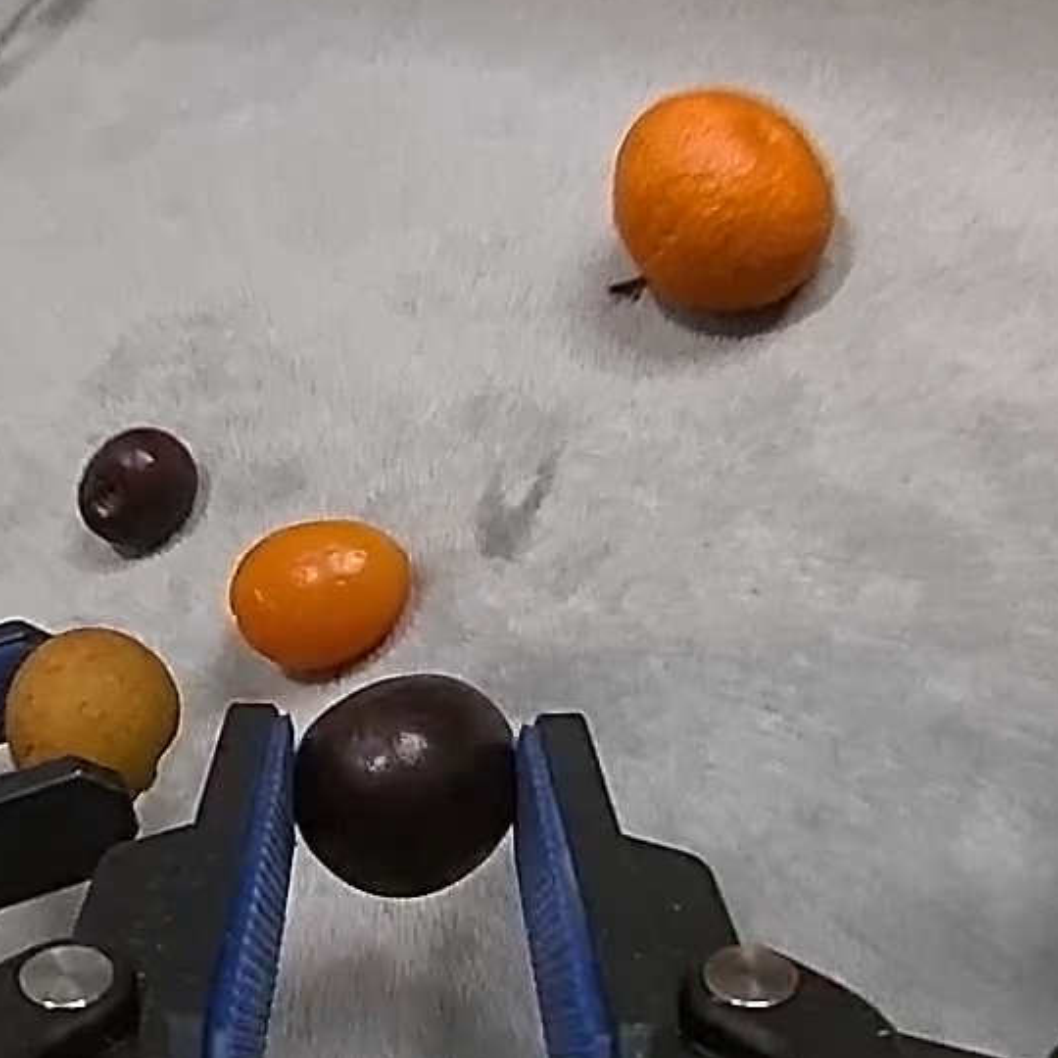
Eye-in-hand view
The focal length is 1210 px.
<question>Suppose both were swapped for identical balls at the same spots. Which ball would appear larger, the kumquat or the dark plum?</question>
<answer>the dark plum</answer>
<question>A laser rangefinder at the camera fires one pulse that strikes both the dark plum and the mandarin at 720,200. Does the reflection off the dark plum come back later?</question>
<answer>no</answer>
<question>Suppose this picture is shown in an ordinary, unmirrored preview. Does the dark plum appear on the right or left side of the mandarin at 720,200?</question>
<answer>left</answer>
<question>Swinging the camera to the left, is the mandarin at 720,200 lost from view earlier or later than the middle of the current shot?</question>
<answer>earlier</answer>
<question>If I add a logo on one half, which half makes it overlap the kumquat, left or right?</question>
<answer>left</answer>
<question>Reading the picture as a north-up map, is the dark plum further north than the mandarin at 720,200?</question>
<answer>no</answer>
